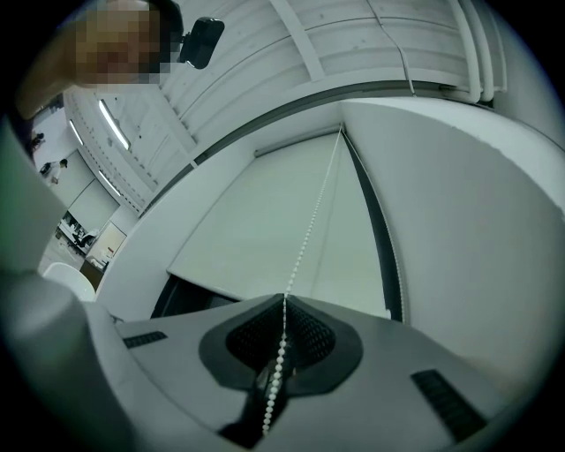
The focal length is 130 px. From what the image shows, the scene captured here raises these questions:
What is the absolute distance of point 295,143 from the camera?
0.988m

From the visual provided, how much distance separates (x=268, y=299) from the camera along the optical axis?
0.093m

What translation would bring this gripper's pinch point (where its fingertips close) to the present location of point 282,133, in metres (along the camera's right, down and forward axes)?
(0.010, -0.851, 0.912)

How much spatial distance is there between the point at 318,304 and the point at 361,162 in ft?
1.900

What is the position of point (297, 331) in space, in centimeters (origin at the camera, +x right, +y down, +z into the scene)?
(1.1, 7.9, 8.4)

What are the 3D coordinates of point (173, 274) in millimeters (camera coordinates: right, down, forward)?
(-489, 216, 480)

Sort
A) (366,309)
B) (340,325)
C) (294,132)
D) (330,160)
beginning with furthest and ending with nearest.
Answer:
(294,132)
(330,160)
(366,309)
(340,325)

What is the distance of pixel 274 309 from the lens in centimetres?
9.0

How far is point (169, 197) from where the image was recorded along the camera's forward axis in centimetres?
53.4

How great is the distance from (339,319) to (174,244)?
0.743m

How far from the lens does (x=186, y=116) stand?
4.082ft

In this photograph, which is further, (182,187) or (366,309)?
(182,187)

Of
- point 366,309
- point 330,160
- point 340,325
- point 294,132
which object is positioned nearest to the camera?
point 340,325

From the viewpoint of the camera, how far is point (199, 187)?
678 mm

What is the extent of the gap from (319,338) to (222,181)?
94.7 cm

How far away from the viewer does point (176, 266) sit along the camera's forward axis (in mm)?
495

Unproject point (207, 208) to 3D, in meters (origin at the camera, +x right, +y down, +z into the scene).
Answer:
(-0.446, -0.102, 0.722)

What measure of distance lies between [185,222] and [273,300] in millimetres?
719

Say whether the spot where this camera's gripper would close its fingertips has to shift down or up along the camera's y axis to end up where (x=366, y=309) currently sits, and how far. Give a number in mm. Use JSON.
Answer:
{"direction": "down", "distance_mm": 85}

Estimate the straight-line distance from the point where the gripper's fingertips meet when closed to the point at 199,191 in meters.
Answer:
0.786

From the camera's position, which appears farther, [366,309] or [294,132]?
[294,132]

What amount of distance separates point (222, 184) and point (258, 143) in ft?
1.973

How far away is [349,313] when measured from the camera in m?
0.066

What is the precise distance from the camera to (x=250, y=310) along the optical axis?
0.074m

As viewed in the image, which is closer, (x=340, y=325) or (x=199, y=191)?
(x=340, y=325)

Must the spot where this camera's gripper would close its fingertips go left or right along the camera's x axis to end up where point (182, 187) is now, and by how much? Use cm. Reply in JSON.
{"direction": "left", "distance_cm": 52.1}

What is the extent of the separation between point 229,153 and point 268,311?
3.511 feet
